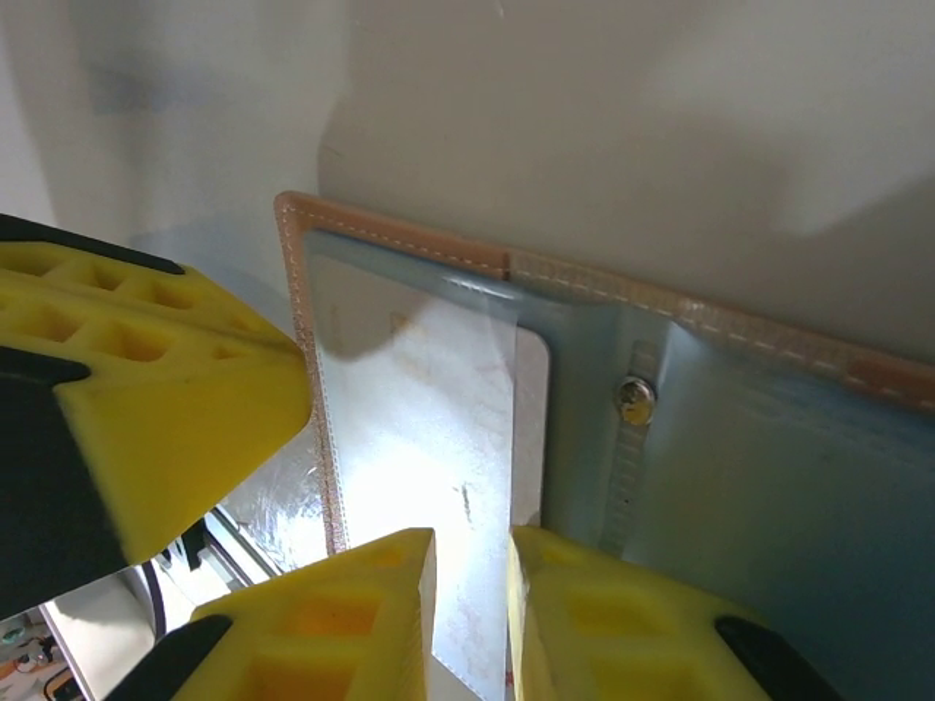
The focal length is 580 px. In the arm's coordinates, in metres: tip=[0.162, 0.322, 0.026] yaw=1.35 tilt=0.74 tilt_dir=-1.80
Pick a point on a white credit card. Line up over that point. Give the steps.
White credit card: at (427, 373)
Going straight down, the gripper lands at: (509, 524)
Offset right in the image ≈ -0.020 m
Offset up in the image ≈ 0.023 m
Image right, in the arm's axes = (cos(yaw), sin(yaw)) = (cos(1.35), sin(1.35)) = (0.219, 0.976)
Image up, in the arm's axes = (-sin(yaw), cos(yaw)) = (-0.976, 0.219)
Move = offset right × image right + offset up × image up = -0.020 × (0.219, 0.976) + 0.023 × (-0.976, 0.219) = (-0.027, -0.014) m
Goal = tip + move = (0.162, 0.322) + (-0.027, -0.014) = (0.135, 0.308) m
Distance to move = √((-0.027)² + (-0.014)²) = 0.030 m
Lined up to begin with (within 0.02 m)? 0.030 ≥ 0.02, so no
